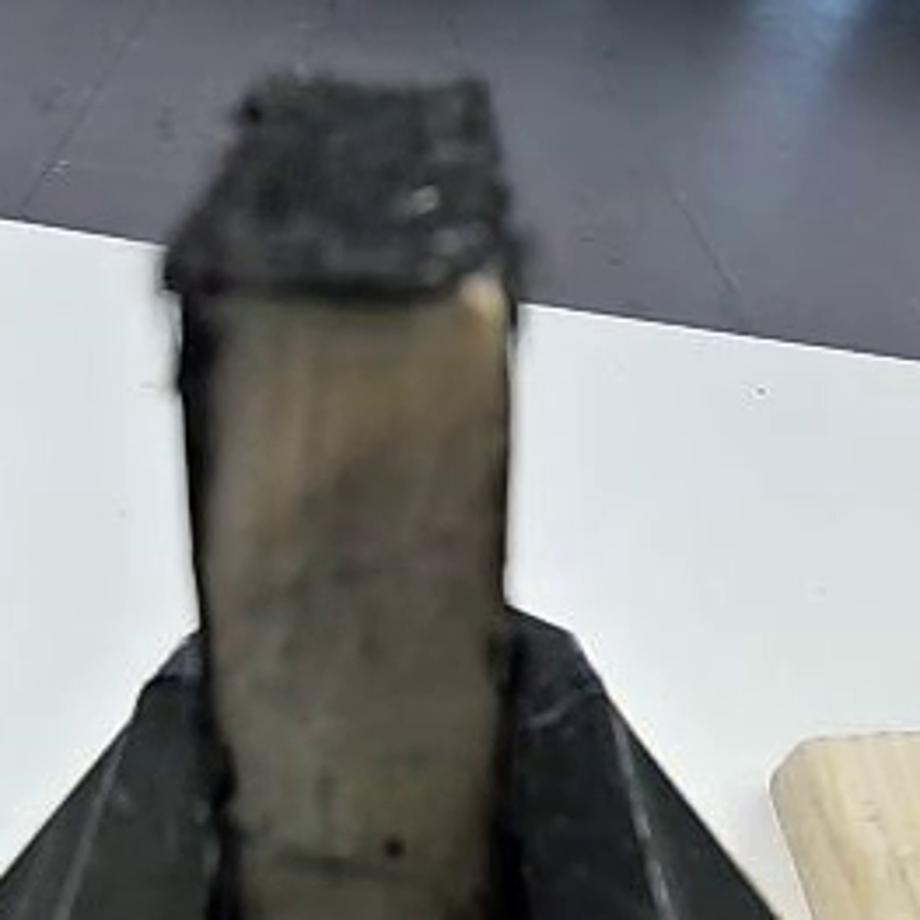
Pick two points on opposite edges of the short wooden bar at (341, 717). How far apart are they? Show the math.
Real size ≈ 1.5 cm
Endpoints: (215, 717), (498, 717)
Size in pixels = 498 − 215 = 283 px
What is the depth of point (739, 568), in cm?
27.8
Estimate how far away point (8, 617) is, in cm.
22.1
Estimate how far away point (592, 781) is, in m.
0.067
